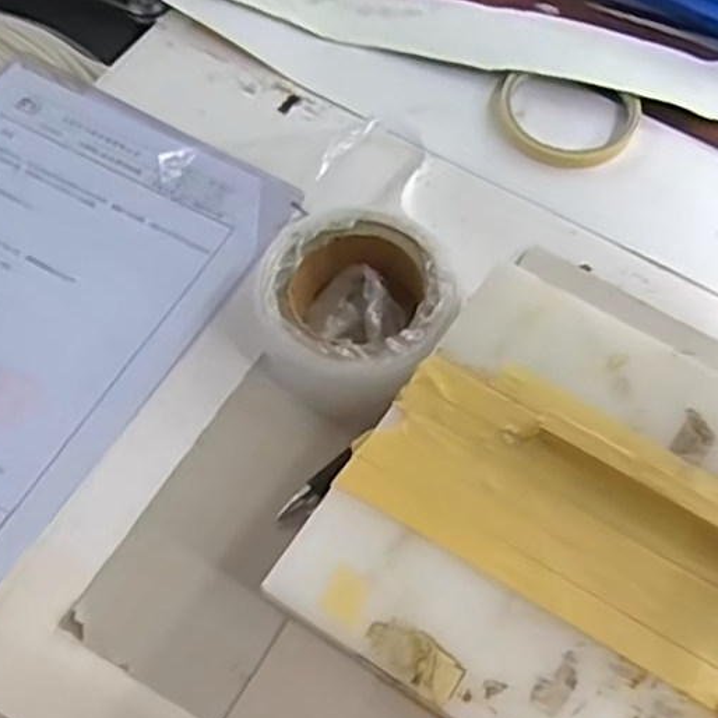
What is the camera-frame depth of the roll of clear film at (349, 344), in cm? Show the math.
Edge pixels: (353, 206), (353, 423)
Physical size across the line of sight ≈ 11.5 cm
Apparent size = 423 − 206 = 217 px
Focal length ≈ 830 px
Distance from the camera = focal length × physical size ÷ apparent size = 830 × 11.5 ÷ 217 = 44.0 cm
